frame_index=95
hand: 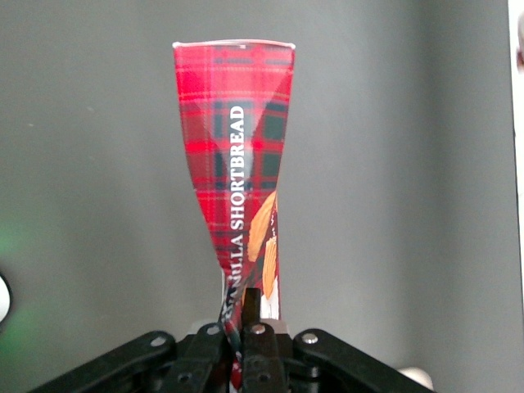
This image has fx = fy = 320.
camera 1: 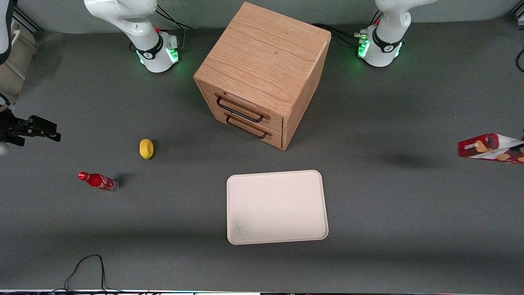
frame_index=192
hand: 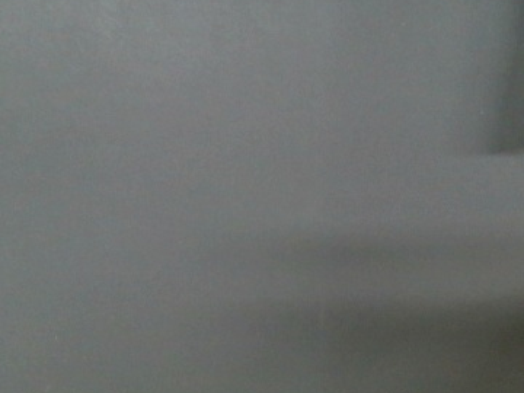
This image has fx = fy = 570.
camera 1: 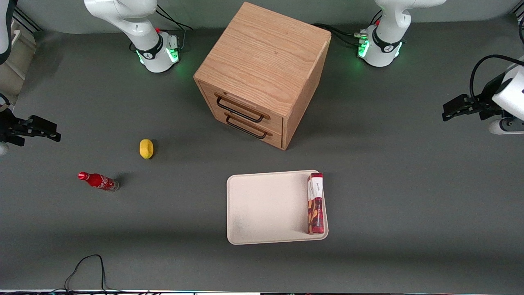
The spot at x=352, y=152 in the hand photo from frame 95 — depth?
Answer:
53 centimetres
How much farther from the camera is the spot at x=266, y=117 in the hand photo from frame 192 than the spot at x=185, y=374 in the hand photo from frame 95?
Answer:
48 centimetres
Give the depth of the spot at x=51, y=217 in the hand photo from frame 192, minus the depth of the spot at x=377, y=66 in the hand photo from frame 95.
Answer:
8 centimetres
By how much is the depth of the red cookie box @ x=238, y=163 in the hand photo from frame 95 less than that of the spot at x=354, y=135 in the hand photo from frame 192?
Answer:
45 centimetres
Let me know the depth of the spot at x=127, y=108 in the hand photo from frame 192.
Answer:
56 centimetres
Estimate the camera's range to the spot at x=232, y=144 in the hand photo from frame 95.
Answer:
11 centimetres
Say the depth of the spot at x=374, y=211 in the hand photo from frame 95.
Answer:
54 centimetres
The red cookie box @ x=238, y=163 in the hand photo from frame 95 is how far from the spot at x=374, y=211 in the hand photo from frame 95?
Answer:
47 centimetres
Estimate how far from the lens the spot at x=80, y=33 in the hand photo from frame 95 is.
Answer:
52 centimetres
